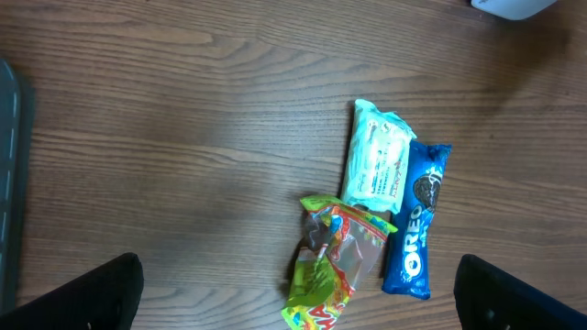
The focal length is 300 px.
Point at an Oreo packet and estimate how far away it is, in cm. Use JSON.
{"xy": [406, 270], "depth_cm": 35.2}
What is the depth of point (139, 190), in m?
0.320
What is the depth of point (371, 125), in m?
0.335
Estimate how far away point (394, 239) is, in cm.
36.4
